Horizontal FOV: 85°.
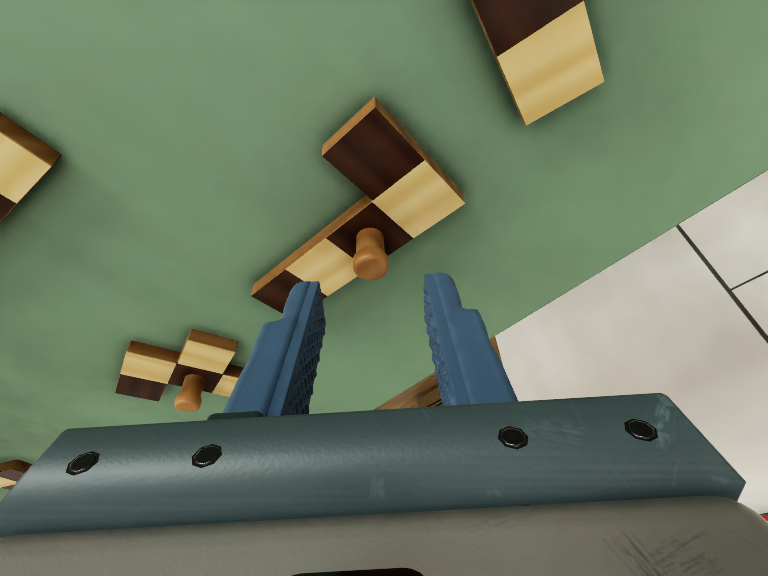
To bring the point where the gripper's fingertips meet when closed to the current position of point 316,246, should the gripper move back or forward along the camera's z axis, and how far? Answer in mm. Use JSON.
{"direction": "forward", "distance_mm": 37}

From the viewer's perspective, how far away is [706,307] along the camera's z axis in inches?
37.05

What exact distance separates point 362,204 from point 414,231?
0.028 metres

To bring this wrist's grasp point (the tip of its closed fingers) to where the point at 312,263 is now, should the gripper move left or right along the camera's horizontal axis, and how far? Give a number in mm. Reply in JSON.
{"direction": "left", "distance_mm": 32}

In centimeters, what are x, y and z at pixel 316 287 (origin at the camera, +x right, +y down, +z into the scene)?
(-2.5, 0.0, 15.4)

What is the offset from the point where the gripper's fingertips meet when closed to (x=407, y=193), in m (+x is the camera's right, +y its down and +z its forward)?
(0.014, -0.045, 0.017)

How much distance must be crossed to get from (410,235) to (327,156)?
2.16 inches

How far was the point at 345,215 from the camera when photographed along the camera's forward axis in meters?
0.195

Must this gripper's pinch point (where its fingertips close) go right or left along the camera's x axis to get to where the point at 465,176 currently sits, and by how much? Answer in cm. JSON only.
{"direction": "right", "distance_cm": 4.0}

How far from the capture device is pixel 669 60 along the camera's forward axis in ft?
0.501

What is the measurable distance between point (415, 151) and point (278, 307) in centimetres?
11.8

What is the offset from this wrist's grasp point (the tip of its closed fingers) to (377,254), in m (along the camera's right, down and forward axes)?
(0.001, -0.019, 0.017)

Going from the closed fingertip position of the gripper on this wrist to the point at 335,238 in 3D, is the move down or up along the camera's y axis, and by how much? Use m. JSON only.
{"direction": "up", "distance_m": 0.028}

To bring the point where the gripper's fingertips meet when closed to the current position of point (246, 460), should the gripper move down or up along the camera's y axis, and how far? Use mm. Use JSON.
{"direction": "down", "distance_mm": 23}

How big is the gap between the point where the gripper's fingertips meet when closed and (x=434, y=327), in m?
0.041

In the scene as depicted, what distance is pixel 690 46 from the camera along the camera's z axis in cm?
14.9

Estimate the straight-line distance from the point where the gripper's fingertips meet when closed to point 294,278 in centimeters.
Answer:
6.8

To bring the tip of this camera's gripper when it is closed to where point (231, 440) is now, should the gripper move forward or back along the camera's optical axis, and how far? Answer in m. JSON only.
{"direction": "back", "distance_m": 0.092}

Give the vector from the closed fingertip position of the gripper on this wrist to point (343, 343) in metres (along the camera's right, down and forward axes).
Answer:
(-0.023, 0.032, 0.114)

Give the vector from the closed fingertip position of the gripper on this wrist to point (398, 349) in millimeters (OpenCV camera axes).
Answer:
(14, 37, 122)
